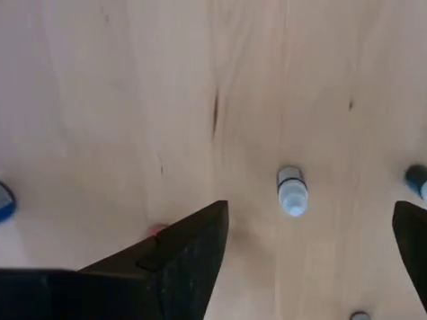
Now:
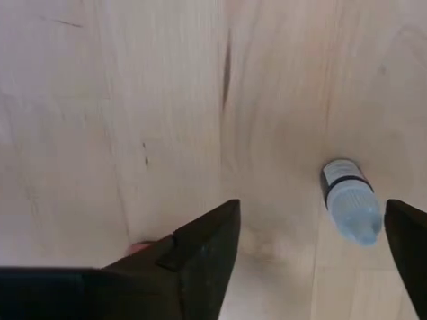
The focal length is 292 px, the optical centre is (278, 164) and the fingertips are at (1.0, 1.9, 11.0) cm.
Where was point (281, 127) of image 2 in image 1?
[251, 145]
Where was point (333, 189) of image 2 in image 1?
[282, 185]
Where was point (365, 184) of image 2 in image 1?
[301, 182]
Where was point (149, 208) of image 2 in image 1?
[163, 202]
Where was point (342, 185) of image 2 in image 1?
[287, 183]
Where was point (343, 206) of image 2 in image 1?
[288, 195]
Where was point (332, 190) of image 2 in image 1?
[281, 186]
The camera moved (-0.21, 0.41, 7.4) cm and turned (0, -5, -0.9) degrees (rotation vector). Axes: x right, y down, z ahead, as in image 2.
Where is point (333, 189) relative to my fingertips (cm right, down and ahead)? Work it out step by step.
Same point in image 1: (282, 185)
Lens distortion: small
With the camera's turn undone = (282, 185) rotated by (0, 5, 0.9) degrees = (307, 185)
Parallax in x = 307 - 333 = -26 px
Pixels from centre = 307 - 278 = 29 px
Depth = (focal length · move right - pixels from centre · move ahead) / parallax = (292 · (-0.21) - 29 · 7.4) / (-26) = (-61.32 - 214.6) / (-26) = -275.92 / (-26) = 10.6 cm
Right of the camera = (x - centre x) · depth / focal length = (333 - 278) · 10.6 / 292 = 2.0 cm
Down from the camera = (y - centre y) · depth / focal length = (189 - 164) · 10.6 / 292 = 0.9 cm
From the fingertips = (right, down, depth) - fingertips = (2.0, 0.9, 10.6) - (1.0, 1.9, 11.0) = (1.0, -1.0, -0.4) cm
Between the fingers? maybe
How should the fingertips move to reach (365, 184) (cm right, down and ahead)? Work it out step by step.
Same point in image 1: (301, 182)
Lens distortion: small
With the camera's turn undone = (301, 182) rotated by (0, 5, 0.9) degrees = (327, 183)
Parallax in x = 327 - 365 = -38 px
Pixels from centre = 327 - 278 = 49 px
Depth = (focal length · move right - pixels from centre · move ahead) / parallax = (292 · (-0.21) - 49 · 7.4) / (-38) = (-61.32 - 362.6) / (-38) = -423.92 / (-38) = 11.2 cm
Right of the camera = (x - centre x) · depth / focal length = (365 - 278) · 11.2 / 292 = 3.3 cm
Down from the camera = (y - centre y) · depth / focal length = (184 - 164) · 11.2 / 292 = 0.8 cm
From the fingertips = (right, down, depth) - fingertips = (3.3, 0.8, 11.2) - (1.0, 1.9, 11.0) = (2.3, -1.1, 0.2) cm
Between the fingers? maybe
